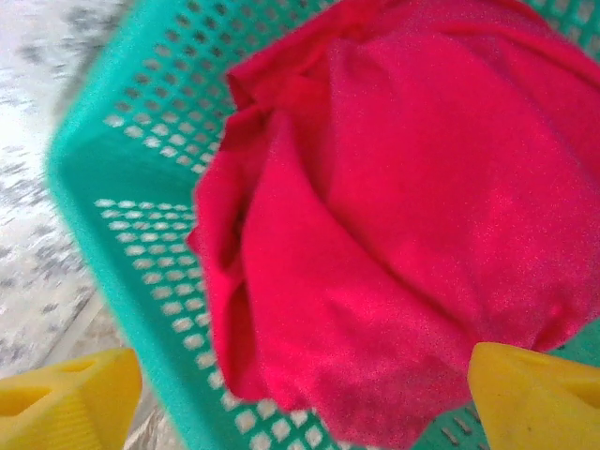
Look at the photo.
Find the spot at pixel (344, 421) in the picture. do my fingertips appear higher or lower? higher
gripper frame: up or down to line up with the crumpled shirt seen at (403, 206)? up
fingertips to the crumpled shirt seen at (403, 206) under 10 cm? yes
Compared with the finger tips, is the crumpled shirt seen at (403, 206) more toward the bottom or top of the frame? top
